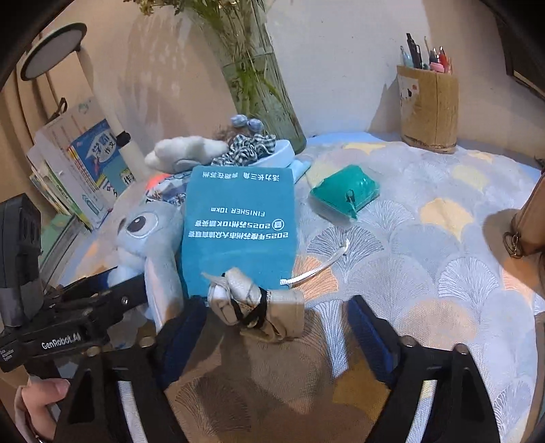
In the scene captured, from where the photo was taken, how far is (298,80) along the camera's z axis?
26.2 cm

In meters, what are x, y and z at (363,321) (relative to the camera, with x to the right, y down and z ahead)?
(0.043, 0.038, 0.090)

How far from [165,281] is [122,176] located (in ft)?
1.59

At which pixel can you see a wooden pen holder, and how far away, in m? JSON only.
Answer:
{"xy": [428, 109], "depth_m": 0.172}

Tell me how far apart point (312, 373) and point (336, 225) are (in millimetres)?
116

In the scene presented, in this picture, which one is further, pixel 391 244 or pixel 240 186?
pixel 240 186

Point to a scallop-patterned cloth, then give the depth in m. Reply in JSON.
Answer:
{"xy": [443, 239], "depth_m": 0.127}

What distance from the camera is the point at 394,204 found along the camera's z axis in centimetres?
16.6

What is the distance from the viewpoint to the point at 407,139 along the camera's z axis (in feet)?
0.77

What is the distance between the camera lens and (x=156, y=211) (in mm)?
144

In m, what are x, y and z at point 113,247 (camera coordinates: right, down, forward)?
(-0.254, 0.008, 0.259)

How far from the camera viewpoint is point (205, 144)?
208 mm

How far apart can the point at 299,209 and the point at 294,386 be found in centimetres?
14.7

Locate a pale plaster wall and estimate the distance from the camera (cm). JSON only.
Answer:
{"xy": [341, 68], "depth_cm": 23.0}

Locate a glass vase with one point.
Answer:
(264,99)

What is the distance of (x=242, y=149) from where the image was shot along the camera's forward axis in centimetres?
20.8

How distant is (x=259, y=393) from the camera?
0.10 meters

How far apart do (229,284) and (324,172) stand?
6.78 inches

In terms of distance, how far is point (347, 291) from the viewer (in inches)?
5.07

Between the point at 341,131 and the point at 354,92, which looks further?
the point at 341,131

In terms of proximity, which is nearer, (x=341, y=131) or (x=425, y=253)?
(x=425, y=253)
